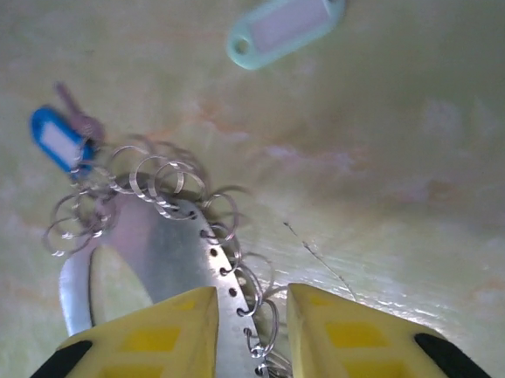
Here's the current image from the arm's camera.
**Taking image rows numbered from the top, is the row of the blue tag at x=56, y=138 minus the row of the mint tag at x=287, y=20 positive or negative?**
positive

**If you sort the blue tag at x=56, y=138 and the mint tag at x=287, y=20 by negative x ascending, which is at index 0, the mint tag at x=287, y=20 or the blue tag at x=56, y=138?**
the mint tag

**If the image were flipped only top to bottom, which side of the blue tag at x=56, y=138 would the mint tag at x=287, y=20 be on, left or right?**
right

